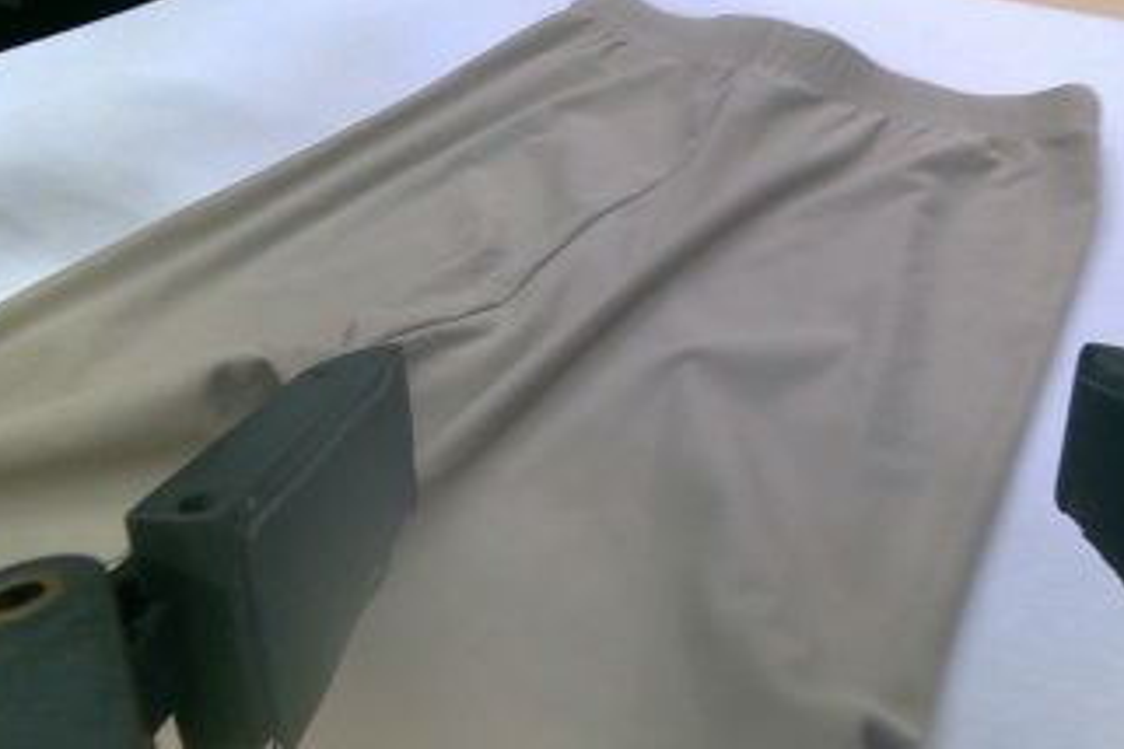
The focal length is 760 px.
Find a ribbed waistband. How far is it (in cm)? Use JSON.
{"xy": [779, 43], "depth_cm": 35.5}
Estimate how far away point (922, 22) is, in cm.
38.7
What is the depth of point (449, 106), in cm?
35.9
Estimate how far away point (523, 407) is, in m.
0.218
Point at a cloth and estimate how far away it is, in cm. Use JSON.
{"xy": [709, 250], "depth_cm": 26.5}
